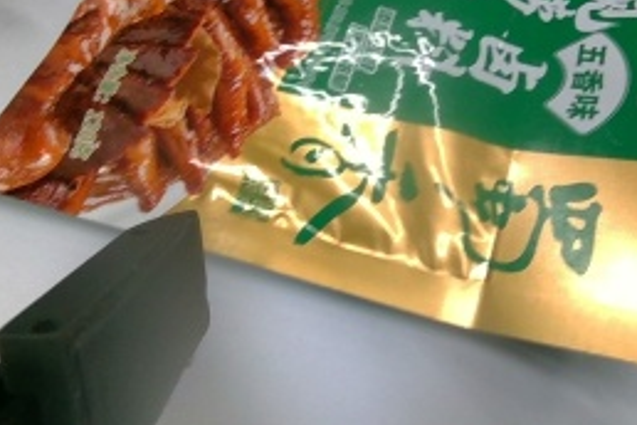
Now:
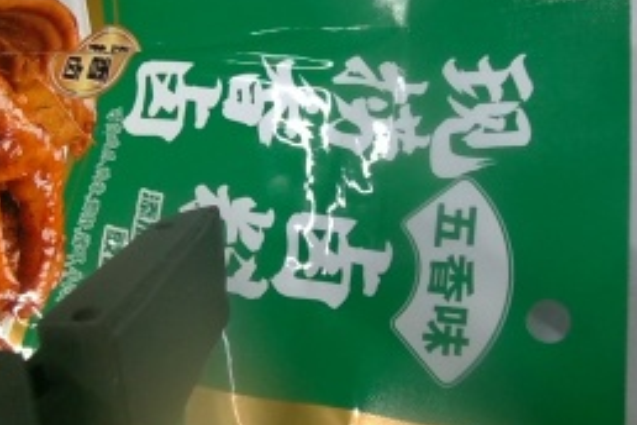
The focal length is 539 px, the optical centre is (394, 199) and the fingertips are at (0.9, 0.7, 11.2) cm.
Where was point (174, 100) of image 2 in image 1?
out of view
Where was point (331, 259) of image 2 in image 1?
[506, 66]
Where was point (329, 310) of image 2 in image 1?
[503, 94]
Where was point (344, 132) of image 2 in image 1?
[519, 0]
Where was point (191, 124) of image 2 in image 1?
out of view
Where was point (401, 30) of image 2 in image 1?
out of view
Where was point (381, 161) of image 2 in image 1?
[541, 20]
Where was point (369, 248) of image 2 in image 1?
[531, 64]
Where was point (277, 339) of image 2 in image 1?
[469, 102]
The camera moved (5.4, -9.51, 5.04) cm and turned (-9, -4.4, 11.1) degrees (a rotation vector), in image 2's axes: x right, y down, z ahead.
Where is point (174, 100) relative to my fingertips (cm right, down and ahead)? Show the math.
Match in image 1: out of view, so can't triangulate
Estimated depth ≈ 13.6 cm
Right of the camera = (x − centre x) × depth ÷ focal length = (174 − 394) × 13.6 ÷ 539 = -5.6 cm
Down from the camera = (y − centre y) × depth ÷ focal length = (100 − 199) × 13.6 ÷ 539 = -2.5 cm
From the fingertips = (right, down, depth) − fingertips = (-5.6, -2.5, 13.6) − (0.9, 0.7, 11.2) = (-6.5, -3.2, 2.4) cm
If I closed now, would that point be between the fingertips? no
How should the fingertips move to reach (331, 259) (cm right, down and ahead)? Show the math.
Match in image 1: (506, 66)
Lens distortion: small
Corrected for the turn = (506, 66) rotated by (9, 4.4, -11.1) degrees = (519, -56)
Disparity in y = -56 − 259 = -315 px
Pixels from centre = -56 − 199 = -255 px
Depth = (focal length × move down − pixels from centre × move ahead) ÷ disparity = (539 × (-9.51) − (-255) × 5.04) ÷ (-315) = (-5125.89 − (-1285.2)) ÷ (-315) = -3840.69 ÷ (-315) = 12.2 cm
Right of the camera = (x − centre x) × depth ÷ focal length = (331 − 394) × 12.2 ÷ 539 = -1.4 cm
Down from the camera = (y − centre y) × depth ÷ focal length = (259 − 199) × 12.2 ÷ 539 = 1.4 cm
From the fingertips = (right, down, depth) − fingertips = (-1.4, 1.4, 12.2) − (0.9, 0.7, 11.2) = (-2.3, 0.7, 1.0) cm
If I closed now, would that point be between the fingertips? maybe
